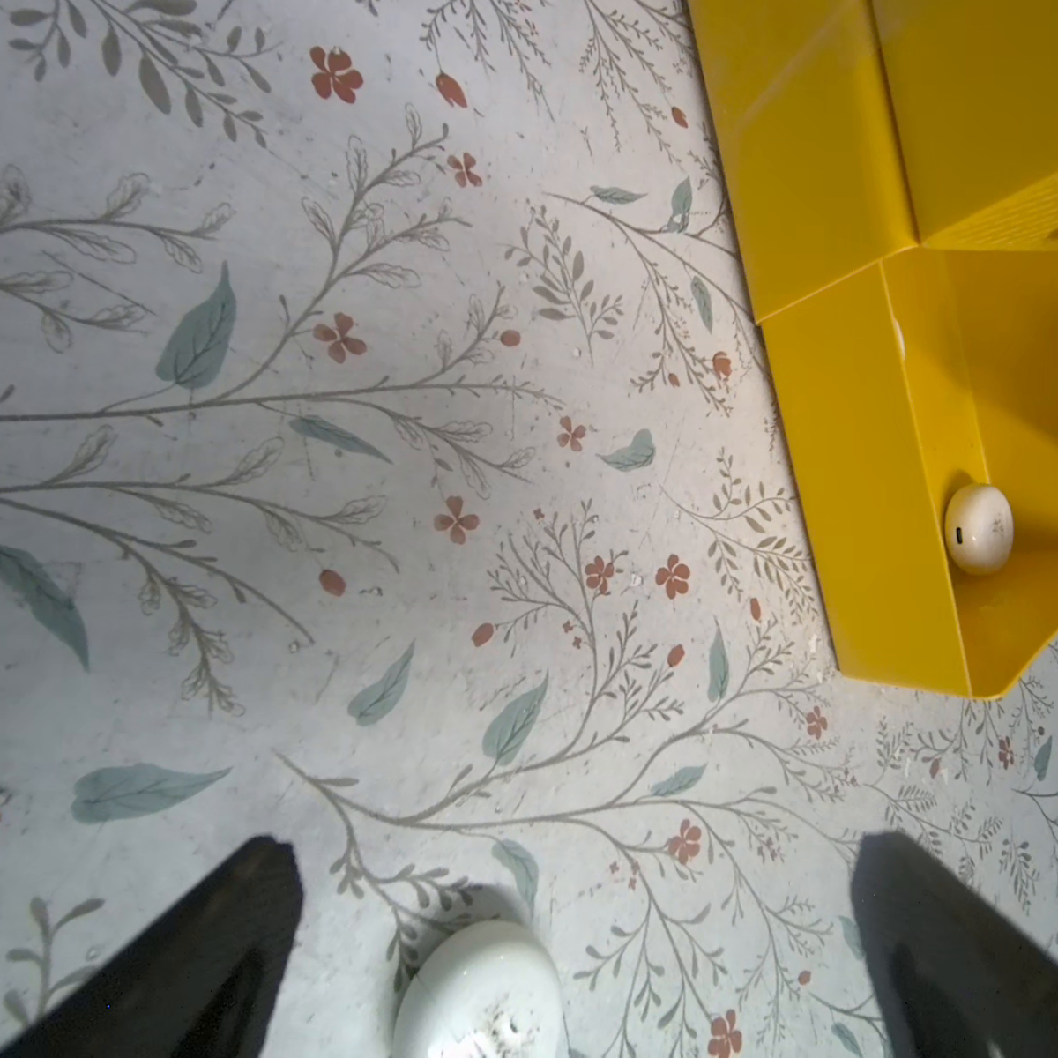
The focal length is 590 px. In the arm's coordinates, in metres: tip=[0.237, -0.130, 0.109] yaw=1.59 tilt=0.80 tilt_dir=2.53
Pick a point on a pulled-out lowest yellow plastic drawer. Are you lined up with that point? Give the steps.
Pulled-out lowest yellow plastic drawer: pixel (932, 361)
Where the gripper would land if it went straight down: (398, 754)
Offset right in the image ≈ 0.299 m
Offset up in the image ≈ 0.176 m
Image right, in the arm's axes = (cos(yaw), sin(yaw)) = (cos(1.59), sin(1.59)) = (-0.019, 1.000)
Image up, in the arm's axes = (-sin(yaw), cos(yaw)) = (-1.000, -0.019)
Move = offset right · image right + offset up · image up = 0.299 · (-0.019, 1.000) + 0.176 · (-1.000, -0.019) = (-0.182, 0.296) m
Target = tip + move = (0.237, -0.130) + (-0.182, 0.296) = (0.055, 0.166) m
Length of the move = √((-0.182)² + 0.296²) = 0.347 m
Lined up (within 0.02 m)? 0.347 ≥ 0.02, so no
